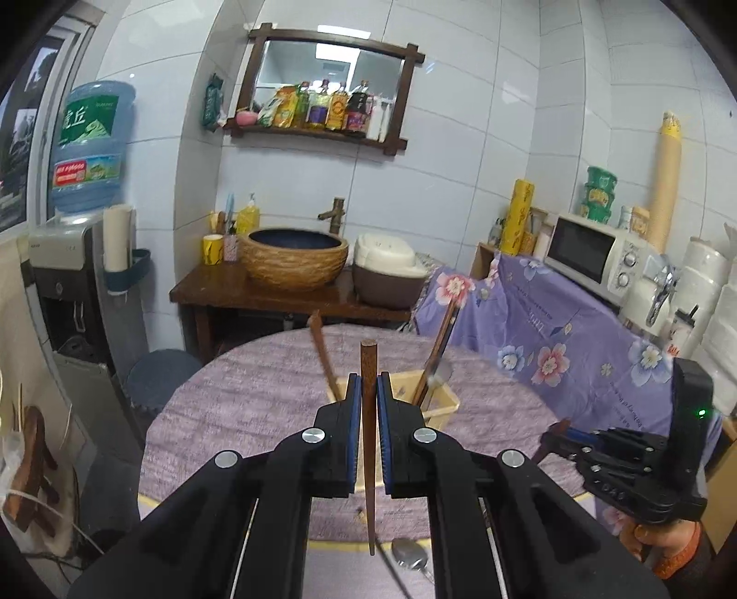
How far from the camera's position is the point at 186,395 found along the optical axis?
402 mm

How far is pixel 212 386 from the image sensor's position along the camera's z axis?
439mm

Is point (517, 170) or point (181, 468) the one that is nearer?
point (181, 468)

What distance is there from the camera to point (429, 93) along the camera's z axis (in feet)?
3.23

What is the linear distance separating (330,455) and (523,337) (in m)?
1.10

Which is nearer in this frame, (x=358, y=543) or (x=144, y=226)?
(x=358, y=543)

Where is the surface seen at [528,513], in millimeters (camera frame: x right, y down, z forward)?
(36, 46, 44)

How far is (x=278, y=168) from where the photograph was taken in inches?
41.00

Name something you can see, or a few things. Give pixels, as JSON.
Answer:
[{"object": "thin chopstick", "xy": [368, 443]}]

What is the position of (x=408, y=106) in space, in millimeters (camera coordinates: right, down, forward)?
(174, -896, 1005)

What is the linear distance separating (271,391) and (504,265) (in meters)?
1.08

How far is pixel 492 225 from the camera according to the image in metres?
1.33

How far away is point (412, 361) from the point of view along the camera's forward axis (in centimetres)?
64.0

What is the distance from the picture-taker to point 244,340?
3.382 feet

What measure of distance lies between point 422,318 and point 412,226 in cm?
54.6

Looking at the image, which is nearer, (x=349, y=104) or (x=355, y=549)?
(x=355, y=549)

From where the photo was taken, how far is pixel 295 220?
1.16m

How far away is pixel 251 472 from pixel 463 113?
145.9 cm
